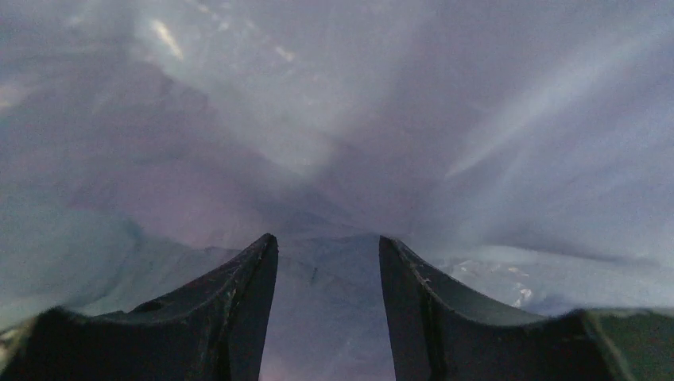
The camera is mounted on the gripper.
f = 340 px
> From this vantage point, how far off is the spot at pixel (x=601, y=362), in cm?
It's about 3.2 centimetres away.
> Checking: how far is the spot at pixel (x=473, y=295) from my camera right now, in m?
Looks like 0.084 metres.
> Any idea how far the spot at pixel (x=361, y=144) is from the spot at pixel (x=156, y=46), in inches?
4.2 inches or so.
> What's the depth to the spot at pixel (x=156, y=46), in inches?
The camera is 6.3 inches from the spot at pixel (x=156, y=46).
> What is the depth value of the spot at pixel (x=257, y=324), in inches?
4.3 inches.
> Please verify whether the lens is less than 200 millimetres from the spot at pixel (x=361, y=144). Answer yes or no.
Yes.
